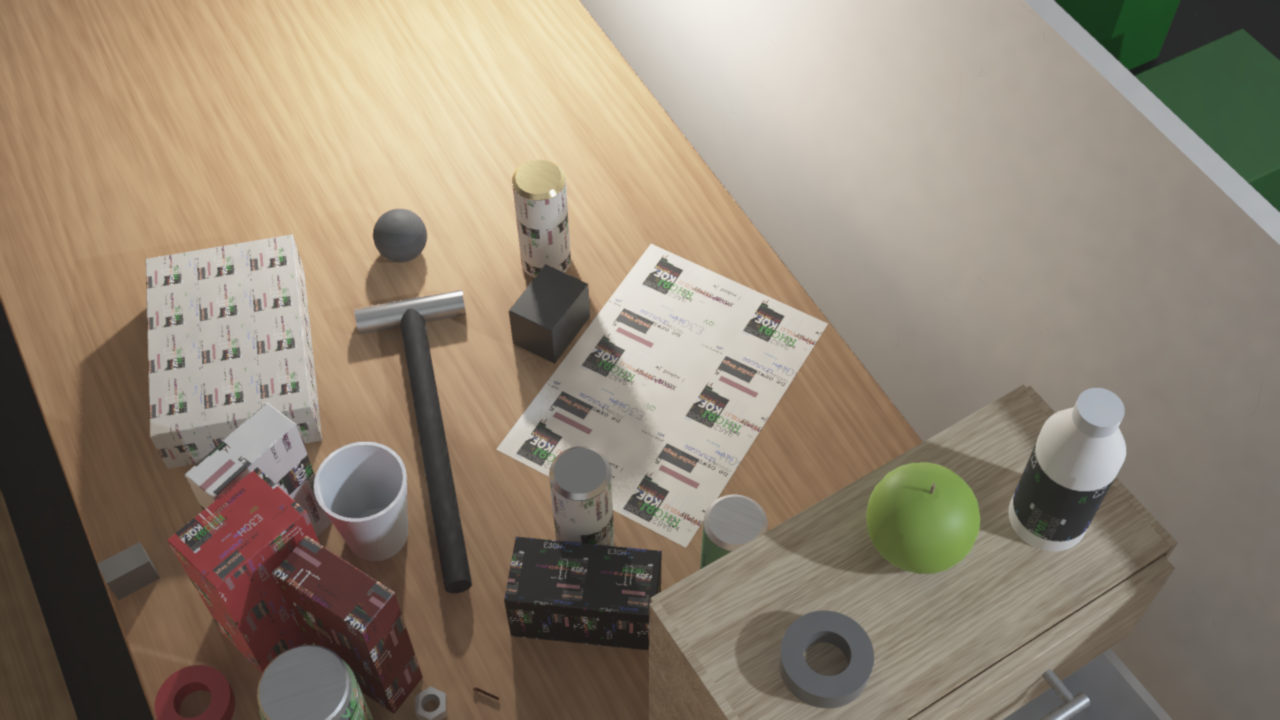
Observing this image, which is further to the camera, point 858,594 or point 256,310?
point 256,310

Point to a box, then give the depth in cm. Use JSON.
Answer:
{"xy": [582, 592], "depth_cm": 119.8}

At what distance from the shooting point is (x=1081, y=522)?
3.198 ft

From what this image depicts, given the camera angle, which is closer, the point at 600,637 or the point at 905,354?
the point at 600,637

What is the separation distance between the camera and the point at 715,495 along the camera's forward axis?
4.385 feet

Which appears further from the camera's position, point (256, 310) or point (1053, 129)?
point (256, 310)

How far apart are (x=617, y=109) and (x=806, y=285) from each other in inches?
11.94

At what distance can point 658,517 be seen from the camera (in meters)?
1.323

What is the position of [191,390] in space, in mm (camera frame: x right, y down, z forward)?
(-423, 29, 1335)

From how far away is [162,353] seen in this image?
1.359 metres

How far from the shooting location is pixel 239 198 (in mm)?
1552

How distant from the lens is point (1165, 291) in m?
1.077

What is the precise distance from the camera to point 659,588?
4.078 ft

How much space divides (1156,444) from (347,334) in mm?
782

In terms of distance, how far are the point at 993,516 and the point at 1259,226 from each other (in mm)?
269

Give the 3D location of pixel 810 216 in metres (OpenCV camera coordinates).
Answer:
(0.191, -0.161, 1.588)

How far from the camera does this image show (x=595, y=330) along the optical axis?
56.98 inches

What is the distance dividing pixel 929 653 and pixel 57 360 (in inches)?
36.77
